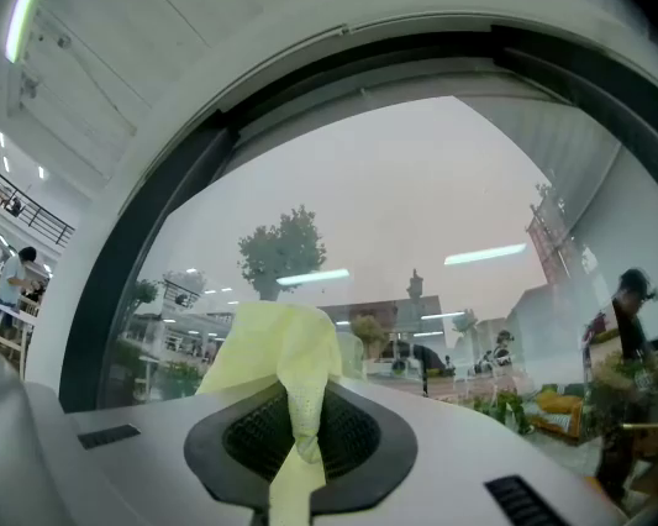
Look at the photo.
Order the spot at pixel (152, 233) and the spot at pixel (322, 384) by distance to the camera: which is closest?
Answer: spot at pixel (322, 384)
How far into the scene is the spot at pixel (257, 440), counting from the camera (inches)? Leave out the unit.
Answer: 2.5
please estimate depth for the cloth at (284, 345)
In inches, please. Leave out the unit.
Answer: 3.0
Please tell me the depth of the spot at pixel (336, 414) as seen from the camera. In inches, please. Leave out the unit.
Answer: 2.9
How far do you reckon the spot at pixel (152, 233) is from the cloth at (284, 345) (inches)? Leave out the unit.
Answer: 29.3
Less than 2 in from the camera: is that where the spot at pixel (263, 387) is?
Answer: no
